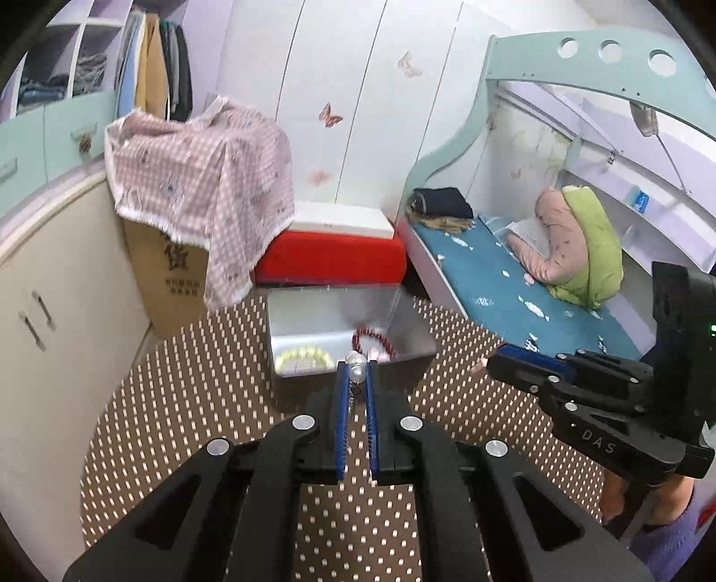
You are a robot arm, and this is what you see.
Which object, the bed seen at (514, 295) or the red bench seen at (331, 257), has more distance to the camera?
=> the red bench
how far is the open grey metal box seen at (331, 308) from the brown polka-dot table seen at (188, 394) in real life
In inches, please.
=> 6.9 inches
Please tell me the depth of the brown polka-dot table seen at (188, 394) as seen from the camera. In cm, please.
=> 21.9 centimeters
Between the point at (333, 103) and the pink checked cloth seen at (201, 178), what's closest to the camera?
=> the pink checked cloth seen at (201, 178)
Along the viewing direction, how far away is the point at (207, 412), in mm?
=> 212 millimeters
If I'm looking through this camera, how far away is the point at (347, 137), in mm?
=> 1302 millimeters
